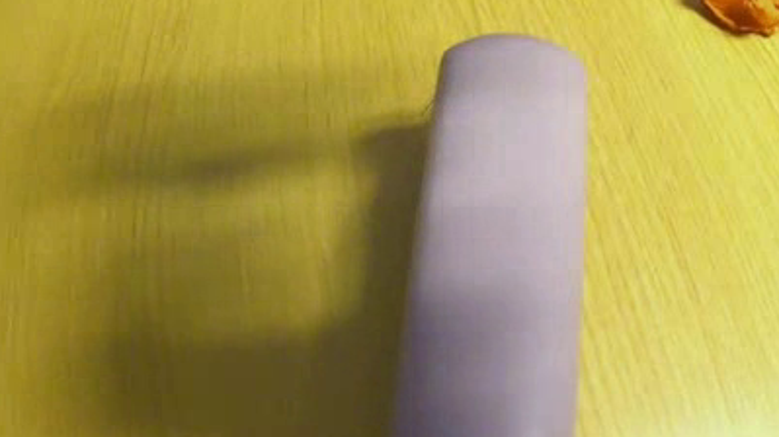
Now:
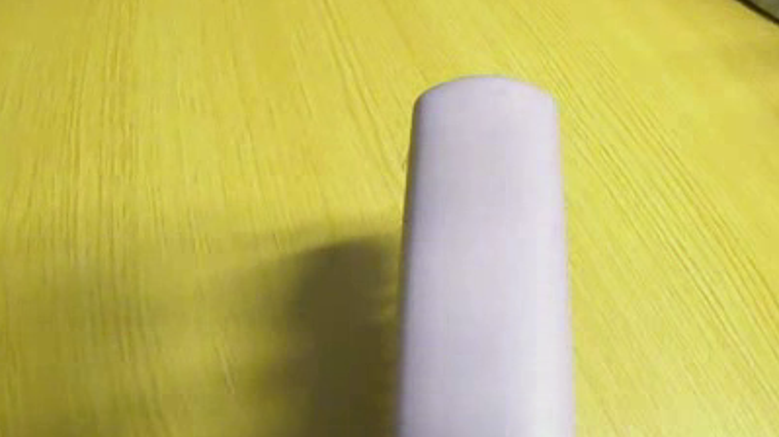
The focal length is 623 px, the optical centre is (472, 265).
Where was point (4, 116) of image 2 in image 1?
[83, 7]
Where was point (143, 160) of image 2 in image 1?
[224, 45]
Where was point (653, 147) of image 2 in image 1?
out of view
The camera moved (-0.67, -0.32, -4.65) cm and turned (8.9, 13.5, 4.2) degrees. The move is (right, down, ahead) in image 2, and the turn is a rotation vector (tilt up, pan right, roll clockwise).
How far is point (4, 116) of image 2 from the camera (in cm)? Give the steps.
Same point in image 1: (83, 7)
Lens distortion: too large to triangulate
Depth by eye ~ 24.9 cm
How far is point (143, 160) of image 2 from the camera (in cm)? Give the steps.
Same point in image 1: (224, 45)
Lens distortion: too large to triangulate
Depth by eye ~ 24.8 cm
